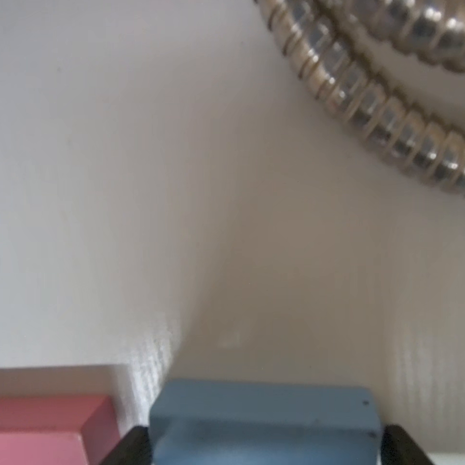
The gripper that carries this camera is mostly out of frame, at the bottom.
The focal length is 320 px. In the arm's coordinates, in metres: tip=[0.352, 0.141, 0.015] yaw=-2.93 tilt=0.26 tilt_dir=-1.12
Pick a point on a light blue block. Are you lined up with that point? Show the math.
Light blue block: at (265, 461)
Spot straight below the gripper: (260, 451)
Error right in the image ≈ 0.002 m
Error up in the image ≈ 0.005 m (as if seen from straight overhead; perspective puts the point's pixel below the landing spot)
Image right, in the arm's axes = (cos(yaw), sin(yaw)) = (cos(-2.93), sin(-2.93)) = (-0.978, -0.210)
Image up, in the arm's axes = (-sin(yaw), cos(yaw)) = (0.210, -0.978)
Move = error right · image right + error up · image up = 0.002 · (-0.978, -0.210) + 0.005 · (0.210, -0.978) = (-0.001, -0.005) m
Goal = tip + move = (0.352, 0.141) + (-0.001, -0.005) = (0.351, 0.136) m
Length of the move = √((-0.001)² + (-0.005)²) = 0.005 m
Lined up (within 0.02 m)? 0.005 < 0.02, so yes
